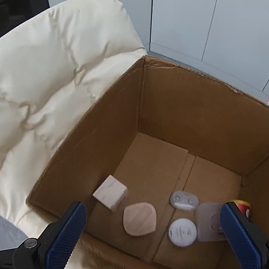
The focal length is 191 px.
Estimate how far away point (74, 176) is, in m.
0.24
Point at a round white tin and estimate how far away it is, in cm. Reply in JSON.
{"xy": [182, 233], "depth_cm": 33.9}
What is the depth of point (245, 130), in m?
0.32
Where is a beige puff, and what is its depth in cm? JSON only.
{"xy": [139, 218], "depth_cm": 34.4}
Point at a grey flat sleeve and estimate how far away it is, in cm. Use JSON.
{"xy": [208, 221], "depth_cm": 34.8}
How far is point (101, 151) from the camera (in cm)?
29.9
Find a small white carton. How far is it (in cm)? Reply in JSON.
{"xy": [110, 192], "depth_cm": 33.2}
